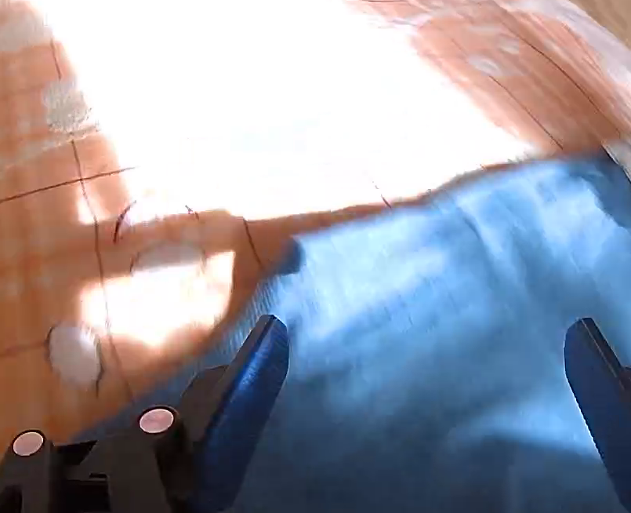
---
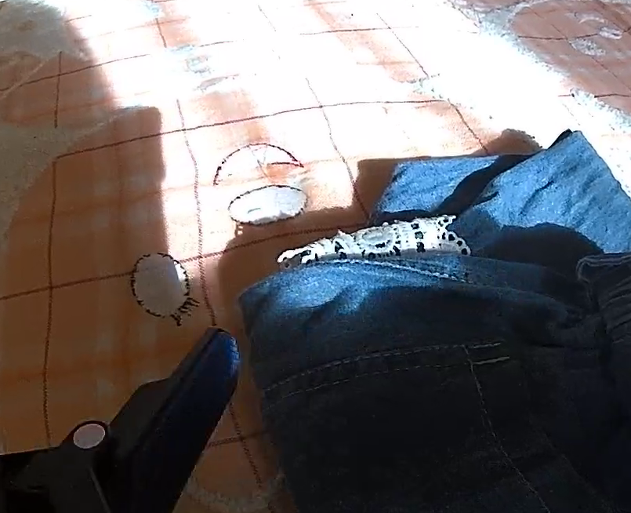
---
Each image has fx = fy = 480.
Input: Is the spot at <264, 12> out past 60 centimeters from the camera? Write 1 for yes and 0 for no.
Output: 0
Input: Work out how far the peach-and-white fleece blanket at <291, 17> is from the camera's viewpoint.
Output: 31.1 centimeters
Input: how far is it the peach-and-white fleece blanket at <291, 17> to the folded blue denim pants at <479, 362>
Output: 27.7 centimeters
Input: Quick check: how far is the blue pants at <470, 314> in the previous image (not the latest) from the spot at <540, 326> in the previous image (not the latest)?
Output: 3.8 centimeters
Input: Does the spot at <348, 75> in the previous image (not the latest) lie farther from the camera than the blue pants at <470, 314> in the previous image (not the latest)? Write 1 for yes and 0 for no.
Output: 1
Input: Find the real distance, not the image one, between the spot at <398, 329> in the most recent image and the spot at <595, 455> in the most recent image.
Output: 6.8 centimeters
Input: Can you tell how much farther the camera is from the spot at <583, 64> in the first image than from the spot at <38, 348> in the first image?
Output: 18.3 centimeters
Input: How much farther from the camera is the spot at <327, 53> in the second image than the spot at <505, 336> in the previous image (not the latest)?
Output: 7.5 centimeters
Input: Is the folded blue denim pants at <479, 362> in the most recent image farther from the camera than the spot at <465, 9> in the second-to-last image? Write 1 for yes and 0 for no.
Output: 0
